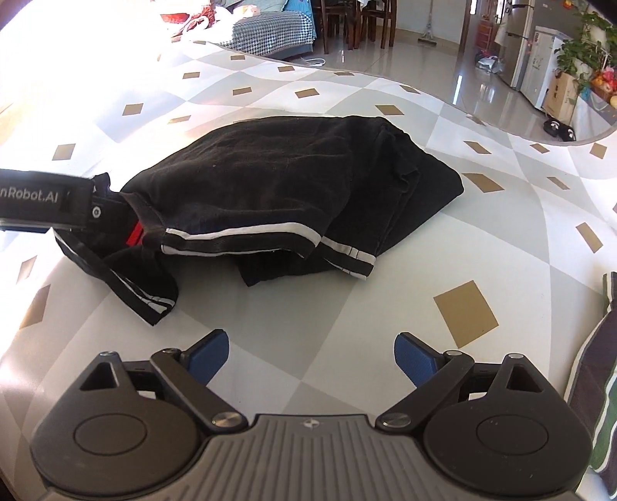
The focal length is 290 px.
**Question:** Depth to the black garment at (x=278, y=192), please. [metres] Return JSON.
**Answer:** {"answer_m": 0.167}

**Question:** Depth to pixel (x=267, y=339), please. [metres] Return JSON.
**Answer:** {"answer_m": 0.179}

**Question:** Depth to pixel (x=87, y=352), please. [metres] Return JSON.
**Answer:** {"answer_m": 0.163}

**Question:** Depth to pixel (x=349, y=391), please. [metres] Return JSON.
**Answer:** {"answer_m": 0.158}

